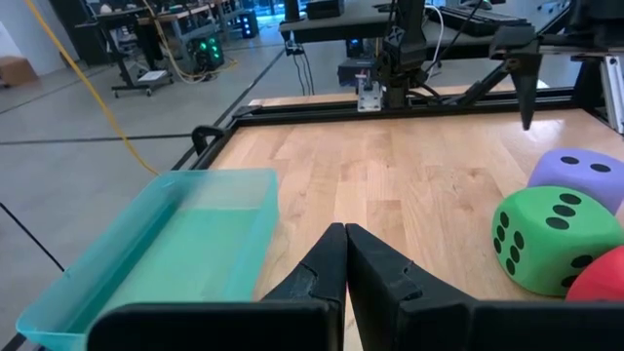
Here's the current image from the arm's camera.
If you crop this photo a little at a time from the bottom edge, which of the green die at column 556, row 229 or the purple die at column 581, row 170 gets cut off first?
the green die
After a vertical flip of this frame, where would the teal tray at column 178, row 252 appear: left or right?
left
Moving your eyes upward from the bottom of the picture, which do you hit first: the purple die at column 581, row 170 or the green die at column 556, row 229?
the green die
